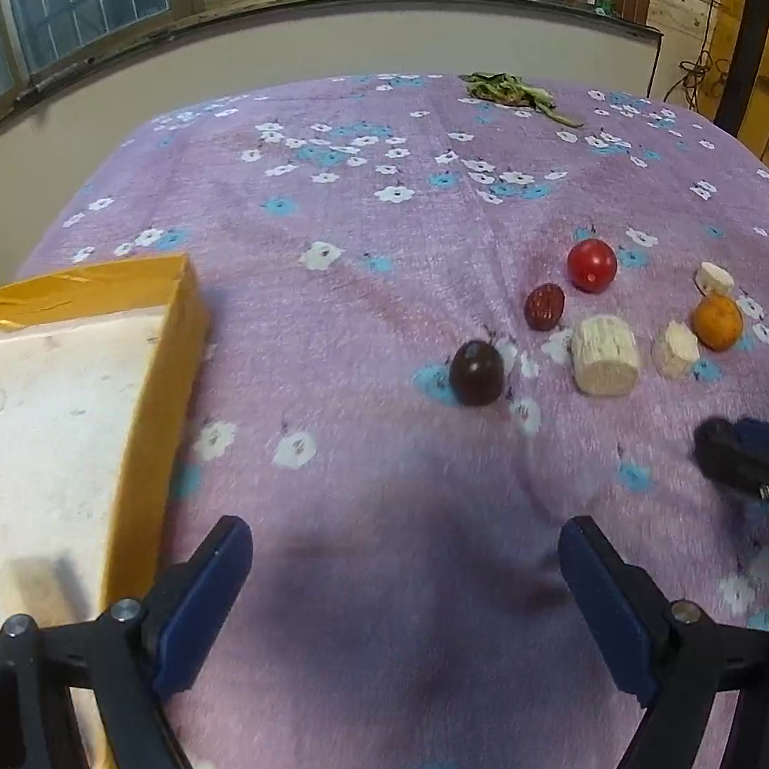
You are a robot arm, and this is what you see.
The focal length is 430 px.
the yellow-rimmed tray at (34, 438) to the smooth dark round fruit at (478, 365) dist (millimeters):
236
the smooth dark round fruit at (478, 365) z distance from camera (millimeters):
175
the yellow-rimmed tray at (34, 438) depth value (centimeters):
17.2
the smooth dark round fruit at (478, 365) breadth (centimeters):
2.3
